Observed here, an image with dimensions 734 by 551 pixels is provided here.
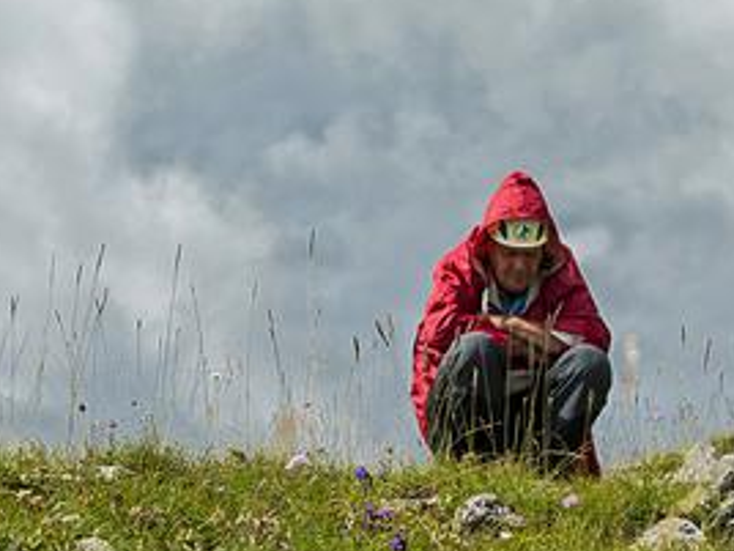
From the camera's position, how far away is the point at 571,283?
9.37 metres

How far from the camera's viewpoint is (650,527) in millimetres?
7084

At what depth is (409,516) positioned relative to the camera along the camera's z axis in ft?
21.6

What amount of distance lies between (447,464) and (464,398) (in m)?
1.07

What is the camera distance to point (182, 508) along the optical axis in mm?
6465

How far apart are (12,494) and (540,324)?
158 inches

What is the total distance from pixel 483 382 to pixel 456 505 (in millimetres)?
1946

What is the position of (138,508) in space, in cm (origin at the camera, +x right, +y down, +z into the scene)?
(-101, 104, 630)

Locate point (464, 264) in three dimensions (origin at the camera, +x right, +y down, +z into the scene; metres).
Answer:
(0.68, -0.07, 9.30)

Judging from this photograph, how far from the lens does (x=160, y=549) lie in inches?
234

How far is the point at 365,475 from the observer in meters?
7.35

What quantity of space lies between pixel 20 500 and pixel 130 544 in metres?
0.82

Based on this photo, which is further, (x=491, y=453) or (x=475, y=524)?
(x=491, y=453)

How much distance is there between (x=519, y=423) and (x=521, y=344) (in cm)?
53

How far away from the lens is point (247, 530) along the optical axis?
6.14 metres

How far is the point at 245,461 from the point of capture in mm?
7682

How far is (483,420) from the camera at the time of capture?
9.04 metres

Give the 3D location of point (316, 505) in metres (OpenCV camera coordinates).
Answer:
(-0.23, 1.11, 6.64)

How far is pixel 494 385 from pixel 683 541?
2.40 meters
